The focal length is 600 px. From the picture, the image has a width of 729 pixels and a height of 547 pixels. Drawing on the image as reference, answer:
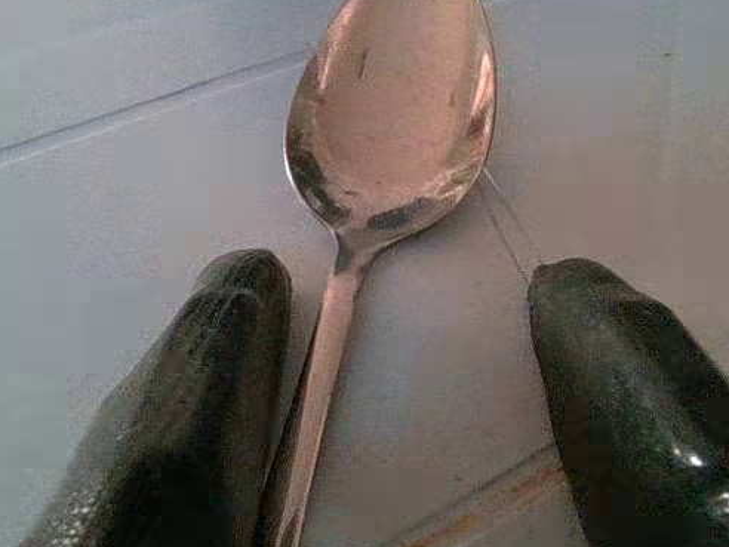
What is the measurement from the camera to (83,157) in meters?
0.121

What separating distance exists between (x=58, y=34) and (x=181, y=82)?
39mm

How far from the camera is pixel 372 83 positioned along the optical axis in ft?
0.399

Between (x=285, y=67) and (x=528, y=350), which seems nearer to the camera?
(x=528, y=350)

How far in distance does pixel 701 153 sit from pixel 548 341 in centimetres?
6.0

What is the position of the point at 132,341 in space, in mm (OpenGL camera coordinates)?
(-38, -11, -97)

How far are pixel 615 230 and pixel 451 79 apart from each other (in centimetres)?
4.4

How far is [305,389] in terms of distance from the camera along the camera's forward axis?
91 mm

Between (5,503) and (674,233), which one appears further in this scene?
(674,233)

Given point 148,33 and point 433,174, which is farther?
point 148,33

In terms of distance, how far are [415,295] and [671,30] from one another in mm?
101

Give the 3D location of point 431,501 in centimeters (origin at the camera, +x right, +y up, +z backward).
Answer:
(0.9, -3.2, -8.5)

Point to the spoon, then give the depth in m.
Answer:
(372,194), 0.115 m

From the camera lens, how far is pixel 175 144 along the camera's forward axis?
123 mm

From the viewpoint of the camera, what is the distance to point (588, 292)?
86 mm

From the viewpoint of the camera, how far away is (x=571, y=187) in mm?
116

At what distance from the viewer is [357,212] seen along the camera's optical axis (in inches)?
4.46

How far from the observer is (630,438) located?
0.068 metres
